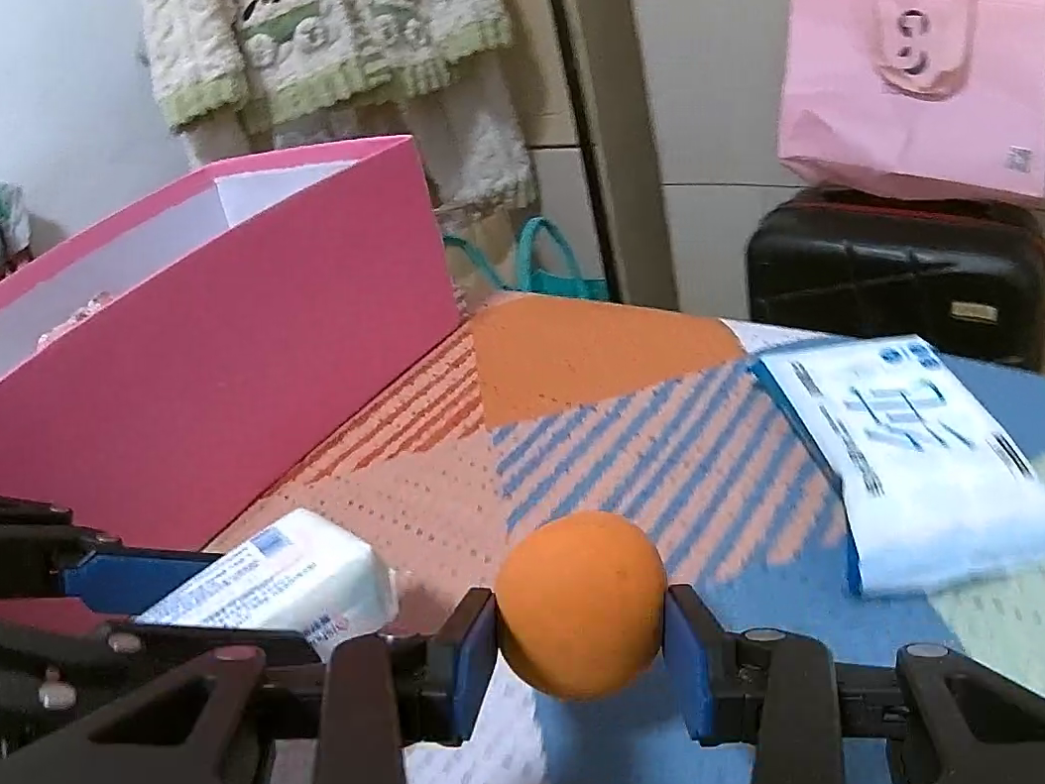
**Question:** Mirror this picture across its vertical midline: is the pink tote bag near (916, 85) now left or right of centre?
**Answer:** Left

**Question:** Which side of the image, right or left, is nearer to the black suitcase near (955, 273)?
**Answer:** Right

**Question:** In photo terms, if a rope tied to the pink tote bag near (916, 85) is pulled leftwards, does the pink tote bag near (916, 85) move away from the centre or toward the centre?
**Answer:** Toward the centre

